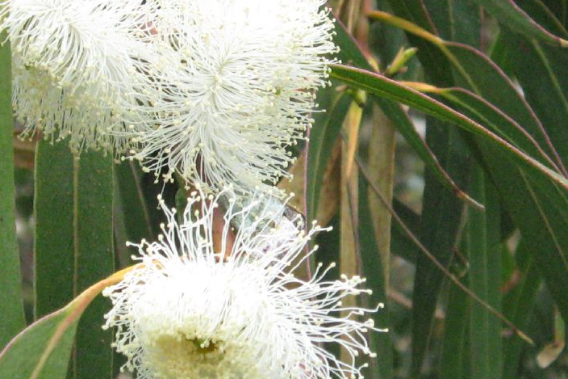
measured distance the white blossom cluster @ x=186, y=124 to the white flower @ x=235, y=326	4 cm.
